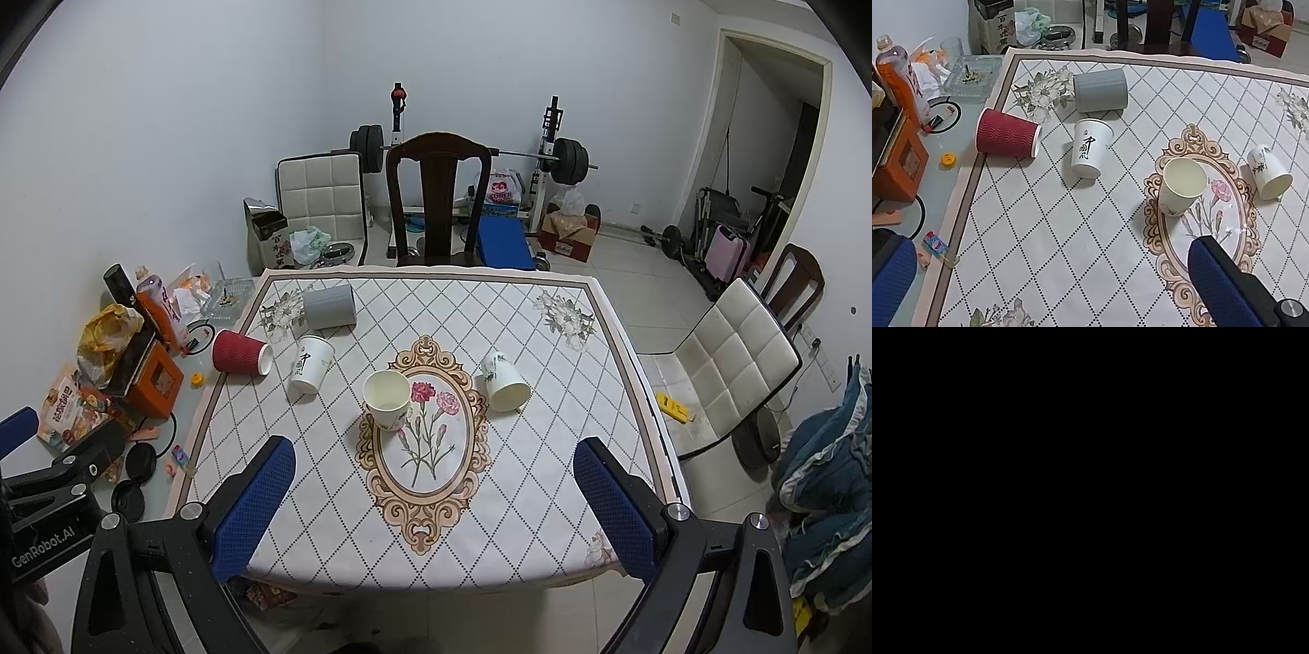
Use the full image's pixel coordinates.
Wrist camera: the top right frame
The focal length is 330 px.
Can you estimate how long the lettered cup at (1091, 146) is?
10.5 centimeters
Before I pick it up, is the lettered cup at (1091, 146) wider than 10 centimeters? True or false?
False
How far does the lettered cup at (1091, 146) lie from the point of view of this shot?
55.4 centimeters
